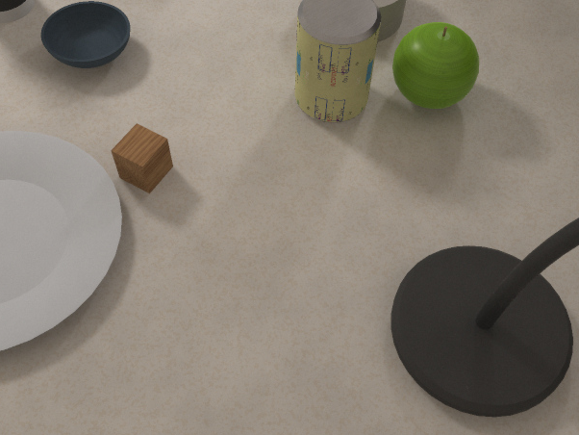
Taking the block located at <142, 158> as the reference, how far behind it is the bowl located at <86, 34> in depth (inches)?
5.2 inches.
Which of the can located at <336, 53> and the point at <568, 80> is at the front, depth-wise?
The can located at <336, 53>.
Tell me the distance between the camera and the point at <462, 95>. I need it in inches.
25.9 inches.
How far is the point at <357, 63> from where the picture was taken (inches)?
24.2 inches.
